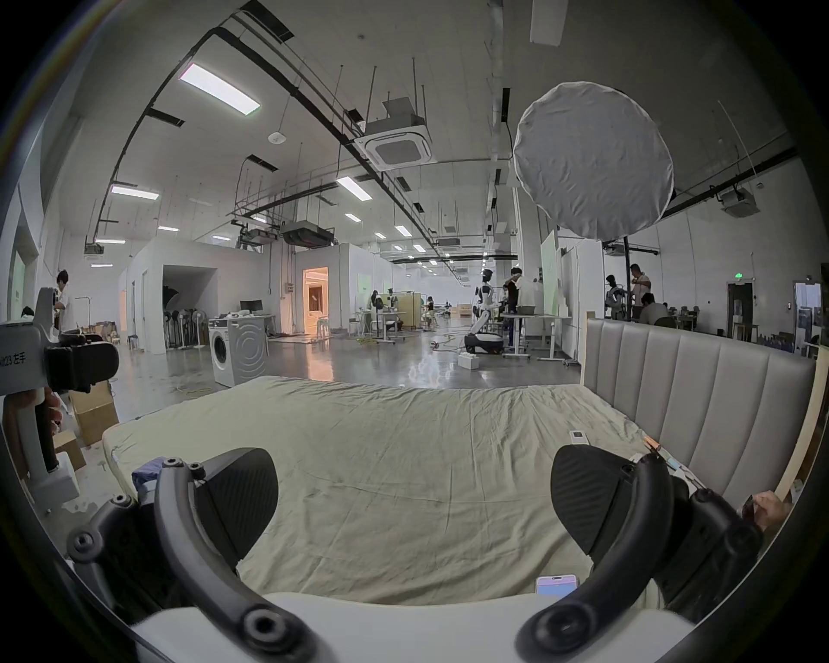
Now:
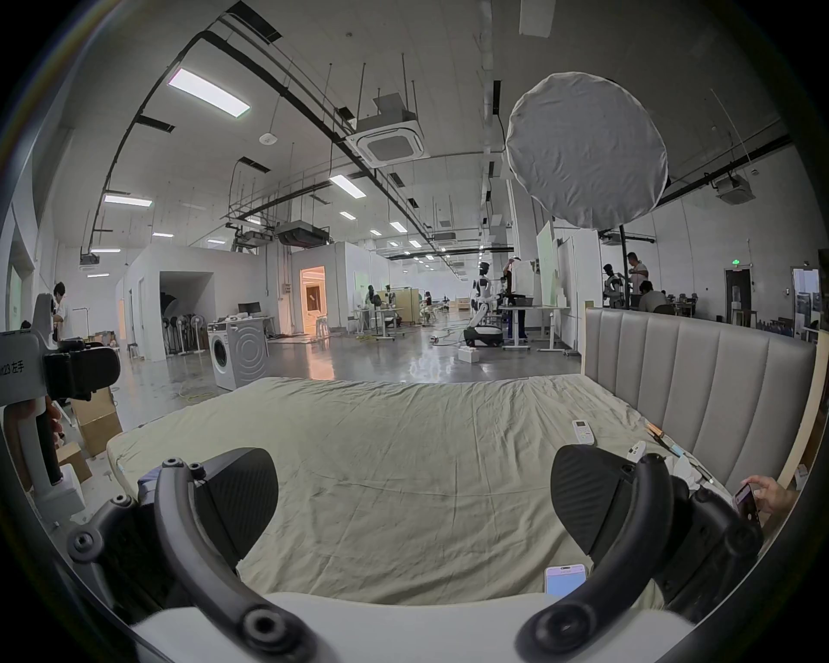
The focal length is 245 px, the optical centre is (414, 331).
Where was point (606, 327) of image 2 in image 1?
[607, 338]
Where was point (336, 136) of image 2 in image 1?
[345, 138]
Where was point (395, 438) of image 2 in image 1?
[392, 442]
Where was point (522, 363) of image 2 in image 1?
[521, 372]
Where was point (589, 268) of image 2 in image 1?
[591, 278]
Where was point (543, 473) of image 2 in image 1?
[538, 482]
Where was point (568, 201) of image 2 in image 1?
[574, 211]
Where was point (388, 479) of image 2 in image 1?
[383, 483]
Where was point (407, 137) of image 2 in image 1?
[415, 141]
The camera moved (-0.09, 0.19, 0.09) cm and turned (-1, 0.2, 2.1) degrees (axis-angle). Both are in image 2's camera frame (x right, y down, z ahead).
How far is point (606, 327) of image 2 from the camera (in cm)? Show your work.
Same point in image 1: (607, 338)
Lens distortion: too large to triangulate
Depth: about 82.6 cm
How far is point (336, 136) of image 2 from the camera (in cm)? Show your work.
Same point in image 1: (345, 138)
Lens distortion: too large to triangulate
Depth: about 283.2 cm
